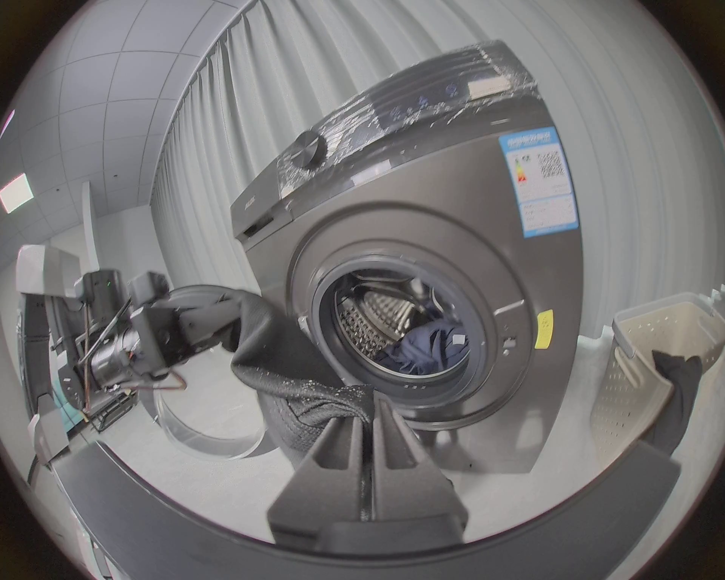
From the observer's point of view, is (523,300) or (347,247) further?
(347,247)

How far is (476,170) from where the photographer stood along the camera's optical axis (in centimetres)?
17.2

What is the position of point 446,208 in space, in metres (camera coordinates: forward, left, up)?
(0.206, -0.095, 0.093)

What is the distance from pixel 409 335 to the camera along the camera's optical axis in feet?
1.824

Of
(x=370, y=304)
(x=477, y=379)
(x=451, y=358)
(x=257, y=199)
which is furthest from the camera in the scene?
(x=370, y=304)

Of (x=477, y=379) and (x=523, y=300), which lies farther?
(x=477, y=379)

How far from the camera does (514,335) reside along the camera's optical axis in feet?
0.725

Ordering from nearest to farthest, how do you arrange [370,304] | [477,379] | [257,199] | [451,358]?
[477,379], [257,199], [451,358], [370,304]

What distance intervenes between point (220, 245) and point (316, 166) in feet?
5.355

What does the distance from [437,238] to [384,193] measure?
0.281ft

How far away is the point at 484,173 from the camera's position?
0.555 feet

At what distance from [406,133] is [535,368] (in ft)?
1.157

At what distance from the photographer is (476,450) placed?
32.4 centimetres

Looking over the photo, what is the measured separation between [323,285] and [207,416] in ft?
1.389

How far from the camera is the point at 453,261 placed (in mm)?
233

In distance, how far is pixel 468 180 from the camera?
180mm

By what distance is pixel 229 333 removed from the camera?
15.4cm

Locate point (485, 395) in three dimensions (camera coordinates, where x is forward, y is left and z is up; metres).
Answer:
(0.273, -0.205, -0.179)

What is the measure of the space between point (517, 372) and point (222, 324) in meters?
0.373

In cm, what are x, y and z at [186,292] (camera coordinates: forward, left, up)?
(30.9, 35.4, -0.6)

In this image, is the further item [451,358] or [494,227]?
[451,358]

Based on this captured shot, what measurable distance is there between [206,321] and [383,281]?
0.532 meters

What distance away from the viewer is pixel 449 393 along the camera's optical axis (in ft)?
1.021
